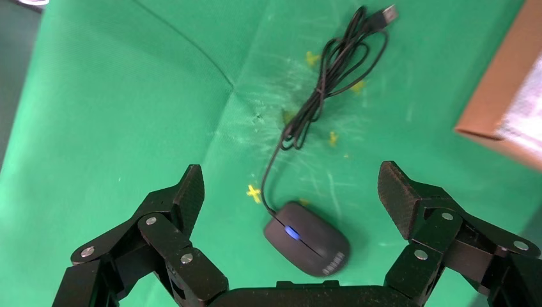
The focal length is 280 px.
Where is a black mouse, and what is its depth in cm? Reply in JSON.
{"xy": [307, 238], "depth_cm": 30.7}
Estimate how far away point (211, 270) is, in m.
0.08
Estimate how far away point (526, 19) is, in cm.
28.1
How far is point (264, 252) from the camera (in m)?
0.31
